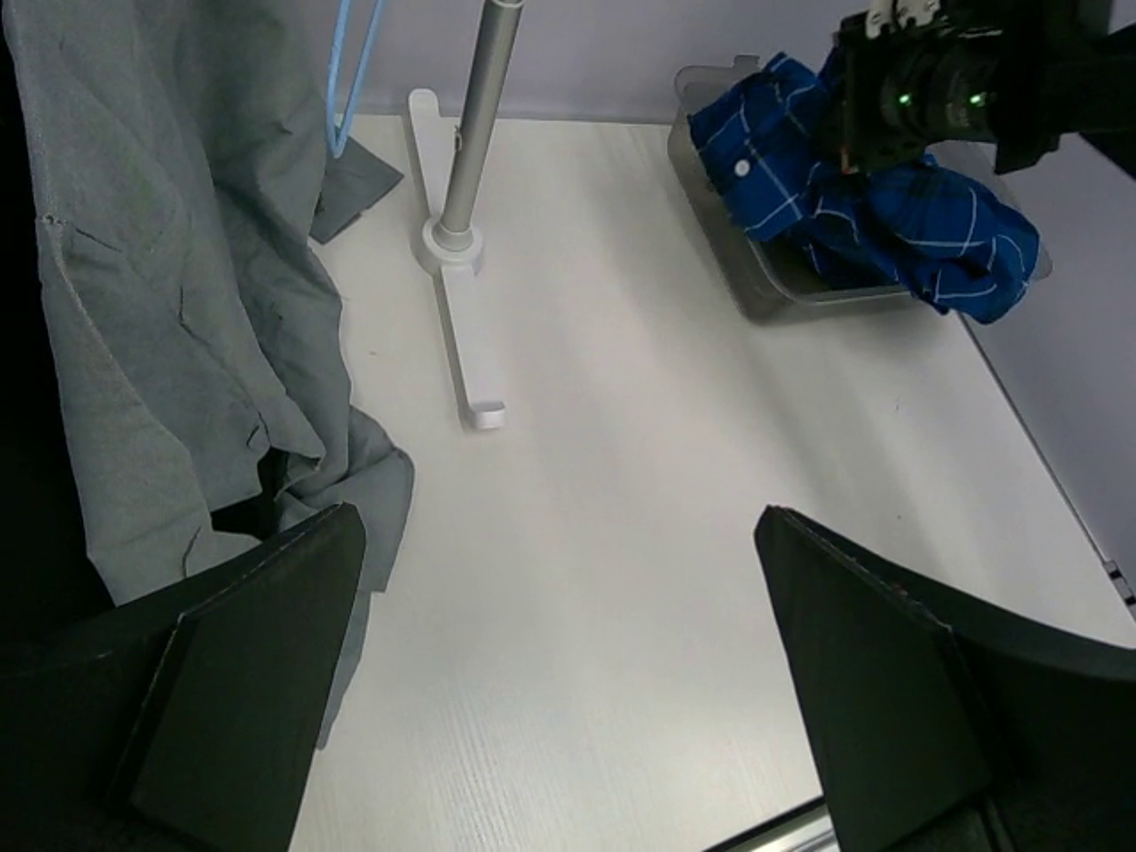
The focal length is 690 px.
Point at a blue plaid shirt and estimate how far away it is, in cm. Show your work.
Location: (920, 226)
Edge pixels: (730, 91), (993, 319)
Span in pixels = sqrt((993 - 730)^2 + (319 - 91)^2) = 348 px
True span: about 31.6 cm
Depth = focal length * true span / span in pixels = 690 * 31.6 / 348 = 62.7 cm
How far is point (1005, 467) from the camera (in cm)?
74.9
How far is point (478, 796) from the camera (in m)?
0.453
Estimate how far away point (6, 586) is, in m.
0.241
